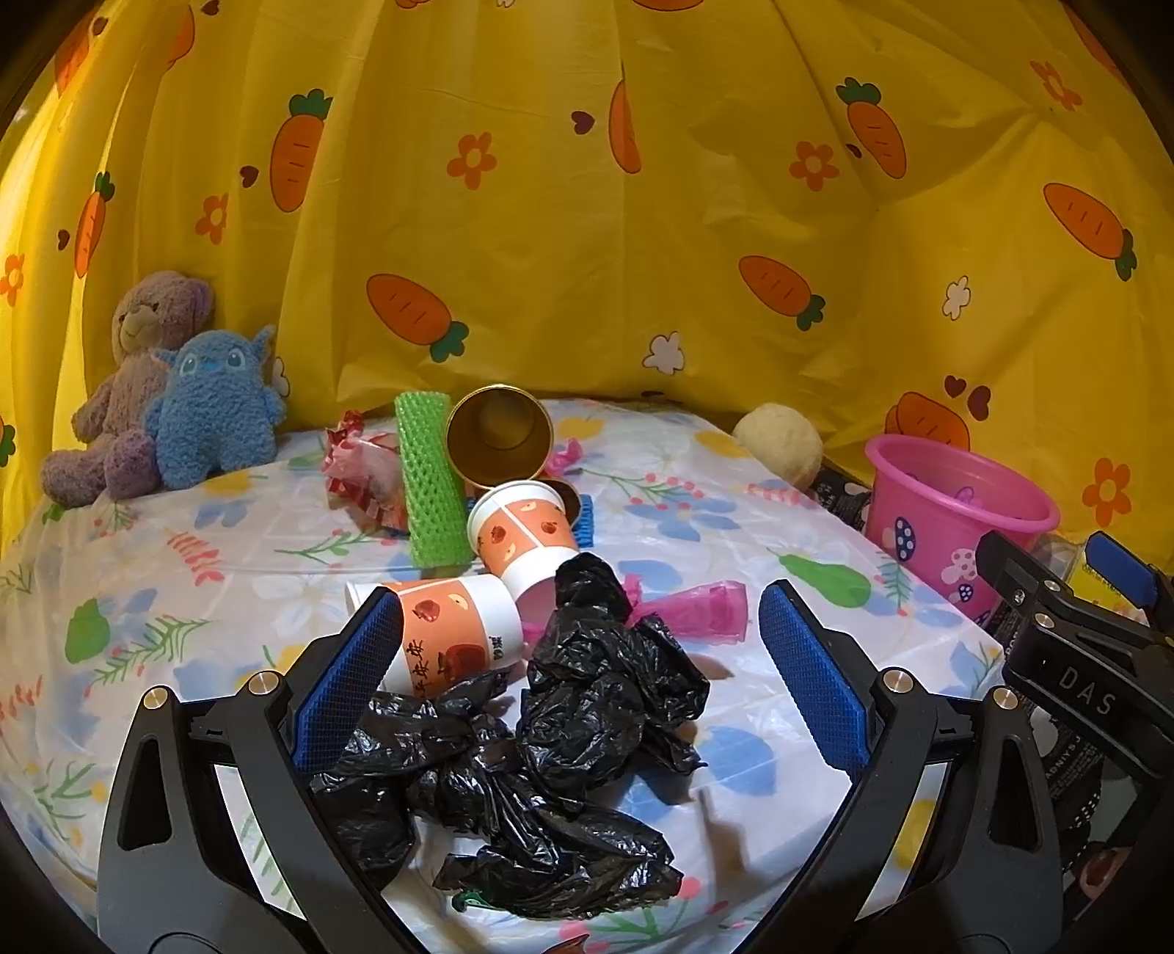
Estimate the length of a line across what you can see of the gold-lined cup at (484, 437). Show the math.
True span ≈ 7.3 cm
Edge pixels: (446, 447), (550, 422)
Apparent span = √((550 - 446)² + (447 - 422)²) = 107 px
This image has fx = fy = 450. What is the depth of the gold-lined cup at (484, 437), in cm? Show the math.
Distance = focal length × true span / apparent span = 450 × 7.3 / 107 = 30.7 cm
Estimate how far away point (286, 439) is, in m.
0.50
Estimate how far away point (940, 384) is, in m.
0.48
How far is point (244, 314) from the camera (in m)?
0.46
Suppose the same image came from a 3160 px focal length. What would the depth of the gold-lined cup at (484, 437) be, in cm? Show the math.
Distance = focal length × true span / apparent span = 3160 × 7.3 / 107 = 215.6 cm
